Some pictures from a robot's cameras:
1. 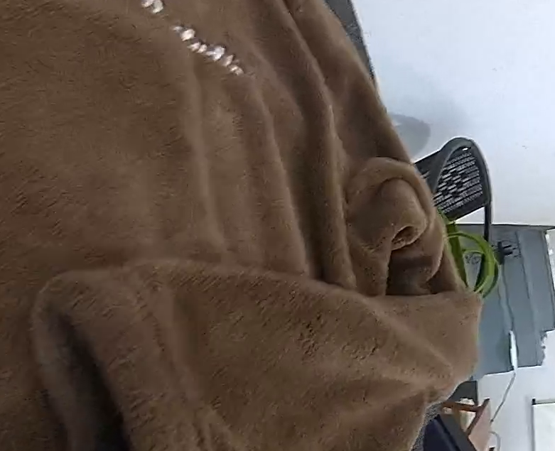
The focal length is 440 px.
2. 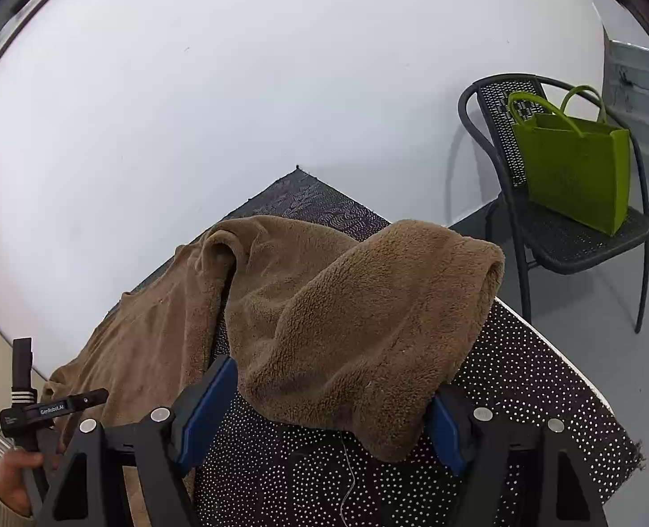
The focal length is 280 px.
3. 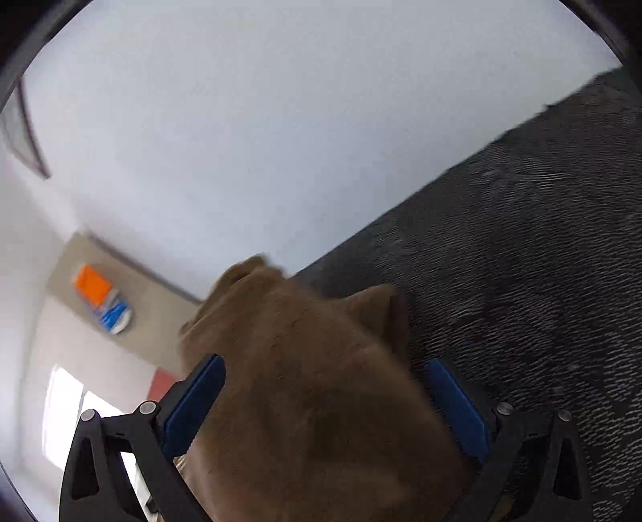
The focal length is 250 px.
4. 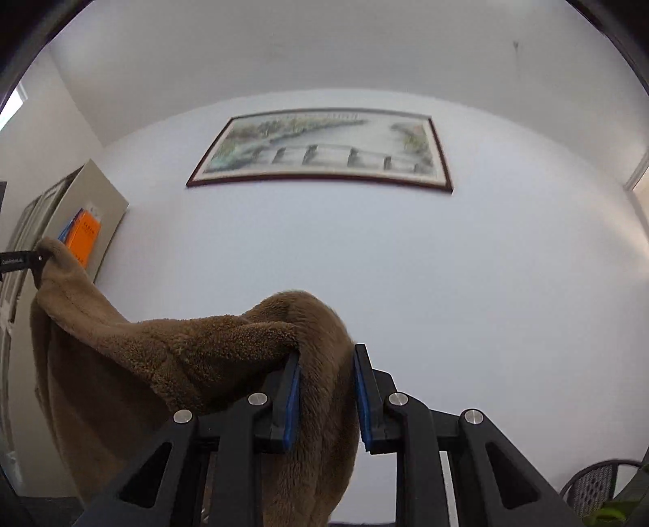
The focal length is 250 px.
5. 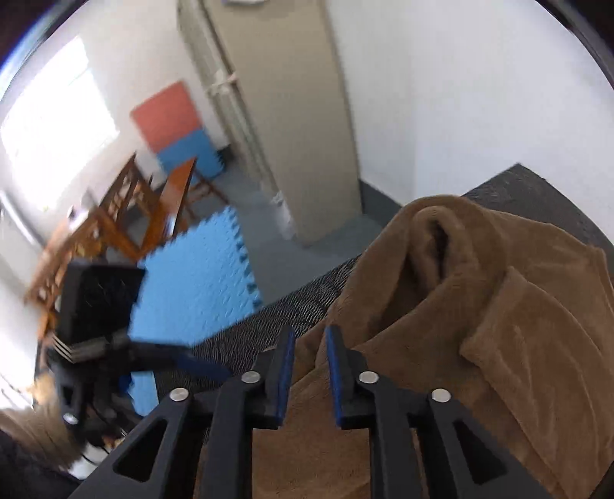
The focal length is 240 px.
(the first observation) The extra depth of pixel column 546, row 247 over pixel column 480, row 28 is 75.2 inches.
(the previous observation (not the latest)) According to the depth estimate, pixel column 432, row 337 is 23.3 inches from the camera.
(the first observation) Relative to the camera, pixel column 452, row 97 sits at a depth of 38.3 inches.
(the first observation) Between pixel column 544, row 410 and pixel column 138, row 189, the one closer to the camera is pixel column 138, row 189.
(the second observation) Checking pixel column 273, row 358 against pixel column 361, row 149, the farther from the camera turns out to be pixel column 361, row 149.
